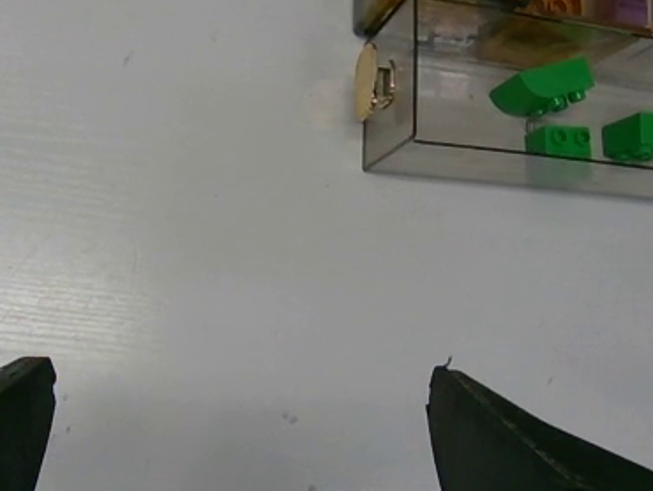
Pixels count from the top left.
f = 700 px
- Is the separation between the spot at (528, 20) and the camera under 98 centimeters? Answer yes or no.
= yes
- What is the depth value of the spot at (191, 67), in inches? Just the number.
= 15.2
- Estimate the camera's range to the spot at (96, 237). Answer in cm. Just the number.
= 35.2
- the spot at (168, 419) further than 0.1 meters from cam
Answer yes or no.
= yes
